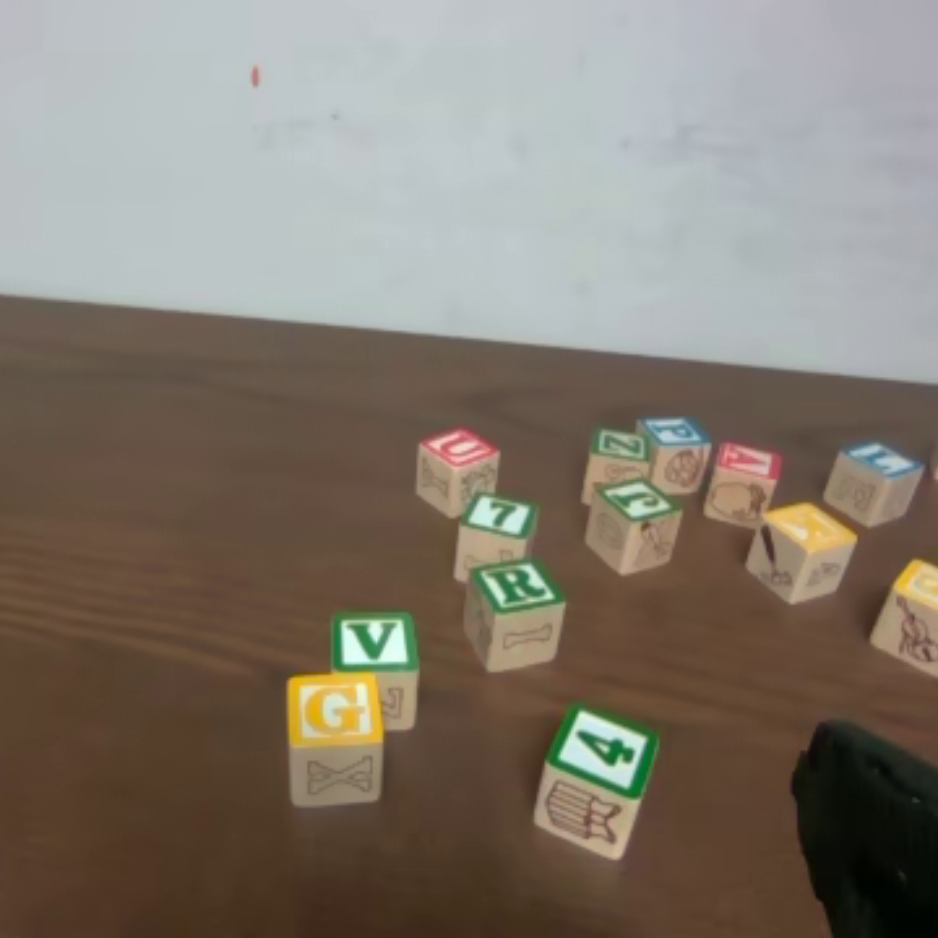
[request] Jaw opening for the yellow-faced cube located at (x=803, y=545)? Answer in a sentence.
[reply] The width of the yellow-faced cube located at (x=803, y=545) is 1.6 inches.
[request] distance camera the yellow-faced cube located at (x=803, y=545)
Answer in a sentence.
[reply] The yellow-faced cube located at (x=803, y=545) appears at a camera distance of 14.4 inches.
